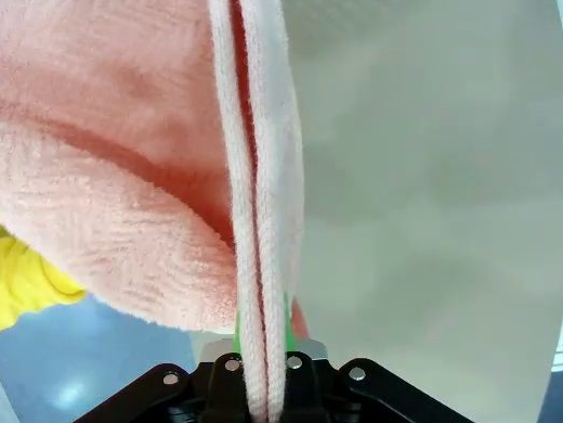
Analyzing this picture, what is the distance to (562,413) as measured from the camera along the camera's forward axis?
132.3 cm

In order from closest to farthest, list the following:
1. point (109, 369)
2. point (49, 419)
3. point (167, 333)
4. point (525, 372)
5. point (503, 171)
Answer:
1. point (503, 171)
2. point (525, 372)
3. point (167, 333)
4. point (109, 369)
5. point (49, 419)

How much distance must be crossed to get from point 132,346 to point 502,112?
1.935 meters

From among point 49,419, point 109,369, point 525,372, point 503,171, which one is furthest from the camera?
point 49,419

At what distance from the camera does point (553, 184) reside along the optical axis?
1.414 feet

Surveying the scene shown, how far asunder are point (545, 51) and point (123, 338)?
2043mm

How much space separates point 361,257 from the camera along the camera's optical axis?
1.730 feet

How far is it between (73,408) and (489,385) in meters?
2.630

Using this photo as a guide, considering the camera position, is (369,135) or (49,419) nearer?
(369,135)

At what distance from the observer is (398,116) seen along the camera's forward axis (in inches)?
18.59

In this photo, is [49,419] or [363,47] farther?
[49,419]

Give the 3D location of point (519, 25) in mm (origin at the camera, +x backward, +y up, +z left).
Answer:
(-399, 236, -306)

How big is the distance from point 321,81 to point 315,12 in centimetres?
9.5

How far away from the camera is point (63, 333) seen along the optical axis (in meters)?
1.992

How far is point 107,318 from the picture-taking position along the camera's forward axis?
1.848 meters

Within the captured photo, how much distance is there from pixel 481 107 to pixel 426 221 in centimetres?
16.4

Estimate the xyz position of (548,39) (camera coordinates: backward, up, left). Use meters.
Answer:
(-0.390, 0.220, -0.347)

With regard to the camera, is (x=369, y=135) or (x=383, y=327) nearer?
(x=369, y=135)

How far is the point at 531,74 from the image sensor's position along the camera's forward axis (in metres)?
0.410

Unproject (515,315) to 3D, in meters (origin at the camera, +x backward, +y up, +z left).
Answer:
(-0.481, -0.148, -0.337)

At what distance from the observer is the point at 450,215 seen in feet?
1.576

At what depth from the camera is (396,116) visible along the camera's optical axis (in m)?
0.473

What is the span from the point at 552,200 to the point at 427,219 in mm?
180
